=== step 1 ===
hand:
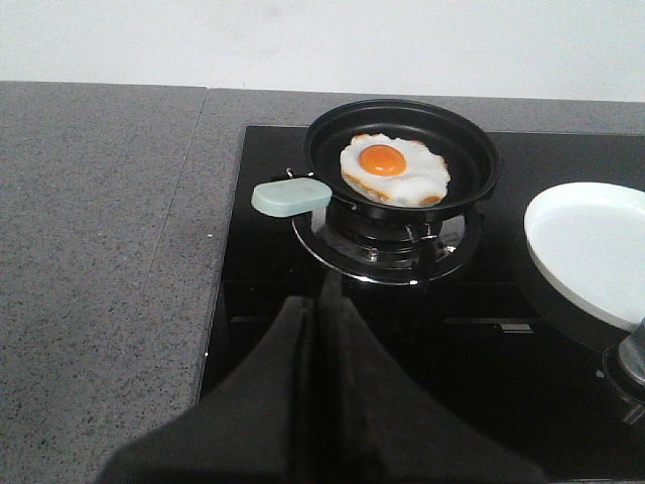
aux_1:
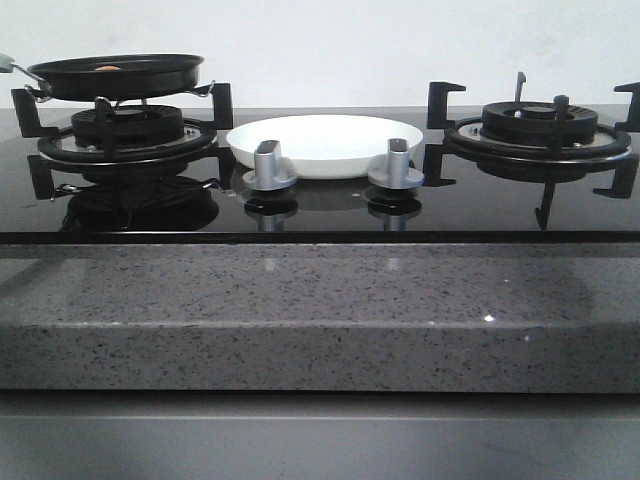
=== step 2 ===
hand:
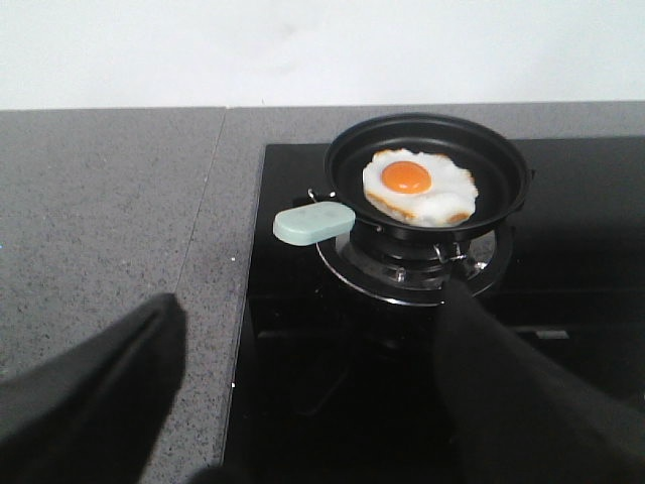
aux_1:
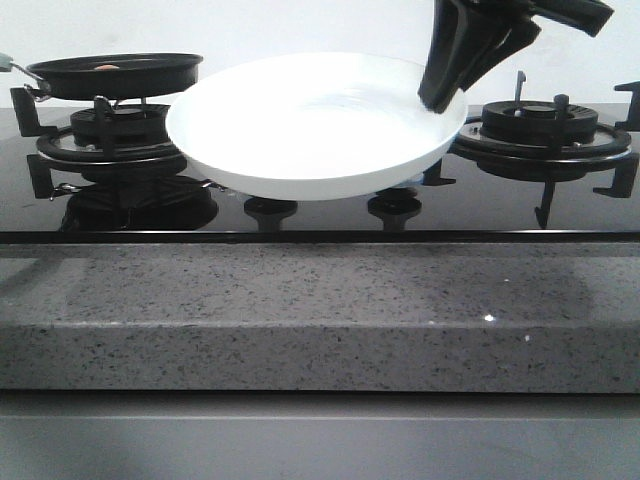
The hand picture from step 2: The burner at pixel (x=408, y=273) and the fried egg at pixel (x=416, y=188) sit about 0.070 m from each other.
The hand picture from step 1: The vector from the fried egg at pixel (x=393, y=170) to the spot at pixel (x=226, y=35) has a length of 0.337 m.
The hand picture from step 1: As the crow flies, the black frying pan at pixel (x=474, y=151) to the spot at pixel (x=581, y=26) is 0.333 m.
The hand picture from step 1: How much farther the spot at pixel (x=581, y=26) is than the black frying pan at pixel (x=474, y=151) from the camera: 0.199 m.
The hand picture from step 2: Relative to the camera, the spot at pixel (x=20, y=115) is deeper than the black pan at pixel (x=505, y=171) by 0.240 m.
